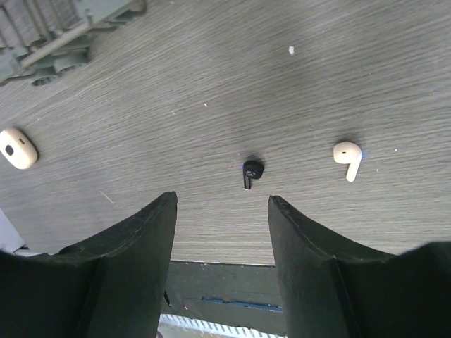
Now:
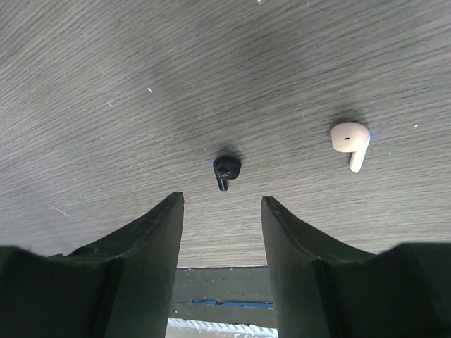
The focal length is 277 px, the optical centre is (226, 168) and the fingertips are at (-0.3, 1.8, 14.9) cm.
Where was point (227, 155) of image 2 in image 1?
[254, 160]
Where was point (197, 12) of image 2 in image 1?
[250, 56]
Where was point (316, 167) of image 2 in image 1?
[321, 177]
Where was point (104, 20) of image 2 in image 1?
[185, 54]
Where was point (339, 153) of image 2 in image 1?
[339, 165]
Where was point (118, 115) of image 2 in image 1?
[177, 121]
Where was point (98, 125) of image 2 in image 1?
[160, 127]
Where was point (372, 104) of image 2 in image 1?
[364, 131]
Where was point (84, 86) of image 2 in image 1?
[157, 97]
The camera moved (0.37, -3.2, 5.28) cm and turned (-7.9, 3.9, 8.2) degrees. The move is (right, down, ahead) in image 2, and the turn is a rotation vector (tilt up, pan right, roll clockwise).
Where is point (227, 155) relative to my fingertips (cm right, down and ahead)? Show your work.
In image 1: (254, 160)
Lens distortion: small
Without the rotation = (254, 160) rotated by (7.9, -3.9, -8.2) degrees = (231, 119)
Shift in y = 119 - 155 = -36 px
Pixels from centre = 119 - 168 = -49 px
Depth = (focal length * move down - pixels from centre * move ahead) / shift = (277 * (-3.2) - (-49) * 5.28) / (-36) = (-886.4 - (-258.72)) / (-36) = -627.68 / (-36) = 17.4 cm
Right of the camera = (x - centre x) * depth / focal length = (227 - 226) * 17.4 / 277 = 0.1 cm
Down from the camera = (y - centre y) * depth / focal length = (155 - 168) * 17.4 / 277 = -0.8 cm
Offset = (right, down, depth) - fingertips = (0.1, -0.8, 17.4) - (-0.3, 1.8, 14.9) = (0.4, -2.6, 2.5) cm
Between the fingers? no
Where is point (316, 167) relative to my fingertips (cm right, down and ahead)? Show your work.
In image 1: (321, 177)
Lens distortion: small
Without the rotation = (321, 177) rotated by (7.9, -3.9, -8.2) degrees = (299, 127)
Shift in y = 127 - 167 = -40 px
Pixels from centre = 127 - 168 = -41 px
Depth = (focal length * move down - pixels from centre * move ahead) / shift = (277 * (-3.2) - (-41) * 5.28) / (-40) = (-886.4 - (-216.48)) / (-40) = -669.92 / (-40) = 16.7 cm
Right of the camera = (x - centre x) * depth / focal length = (316 - 226) * 16.7 / 277 = 5.4 cm
Down from the camera = (y - centre y) * depth / focal length = (167 - 168) * 16.7 / 277 = -0.1 cm
Offset = (right, down, depth) - fingertips = (5.4, -0.1, 16.7) - (-0.3, 1.8, 14.9) = (5.7, -1.9, 1.8) cm
Between the fingers? no
